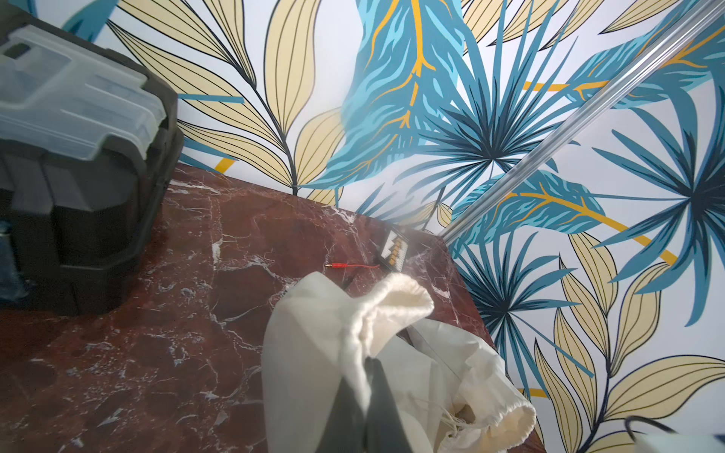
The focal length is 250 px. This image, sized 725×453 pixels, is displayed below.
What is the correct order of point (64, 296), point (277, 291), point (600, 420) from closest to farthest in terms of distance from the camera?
point (64, 296) → point (277, 291) → point (600, 420)

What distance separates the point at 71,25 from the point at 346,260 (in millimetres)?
476

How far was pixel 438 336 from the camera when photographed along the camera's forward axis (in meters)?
0.447

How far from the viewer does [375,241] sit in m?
0.624

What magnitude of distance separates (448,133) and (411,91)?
14.6 centimetres

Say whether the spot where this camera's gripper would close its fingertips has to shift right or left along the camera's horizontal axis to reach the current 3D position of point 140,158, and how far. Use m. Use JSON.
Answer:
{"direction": "left", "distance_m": 0.182}

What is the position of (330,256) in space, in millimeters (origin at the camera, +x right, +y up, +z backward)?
(-63, -59, -505)

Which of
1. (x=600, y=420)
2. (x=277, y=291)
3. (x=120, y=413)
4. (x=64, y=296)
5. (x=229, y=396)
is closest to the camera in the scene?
(x=64, y=296)

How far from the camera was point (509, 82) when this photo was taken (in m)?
0.515

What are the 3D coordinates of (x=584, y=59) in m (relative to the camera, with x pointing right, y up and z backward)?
(0.458, 0.320, -0.522)

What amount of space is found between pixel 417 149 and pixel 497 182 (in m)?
0.320

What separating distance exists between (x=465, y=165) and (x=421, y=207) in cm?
15.8

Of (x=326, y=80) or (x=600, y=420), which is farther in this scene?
(x=600, y=420)

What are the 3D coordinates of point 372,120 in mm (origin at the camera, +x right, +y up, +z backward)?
(21, 190, -493)

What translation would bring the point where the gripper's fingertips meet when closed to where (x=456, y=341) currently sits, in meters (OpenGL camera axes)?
(0.158, -0.132, -0.330)

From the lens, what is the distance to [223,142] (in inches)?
17.34

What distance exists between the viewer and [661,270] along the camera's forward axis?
0.483 meters

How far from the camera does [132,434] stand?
235 mm

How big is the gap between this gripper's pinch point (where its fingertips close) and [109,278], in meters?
0.244

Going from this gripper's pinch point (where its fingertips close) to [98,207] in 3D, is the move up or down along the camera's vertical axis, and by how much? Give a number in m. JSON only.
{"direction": "up", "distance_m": 0.062}

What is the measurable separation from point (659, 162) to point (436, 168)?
431 mm

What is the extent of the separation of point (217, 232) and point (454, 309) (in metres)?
0.554

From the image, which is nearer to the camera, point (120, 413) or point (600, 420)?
point (120, 413)

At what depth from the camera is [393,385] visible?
294 millimetres

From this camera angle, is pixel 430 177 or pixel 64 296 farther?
pixel 430 177

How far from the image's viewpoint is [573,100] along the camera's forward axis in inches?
23.32

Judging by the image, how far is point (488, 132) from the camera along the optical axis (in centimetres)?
59.7
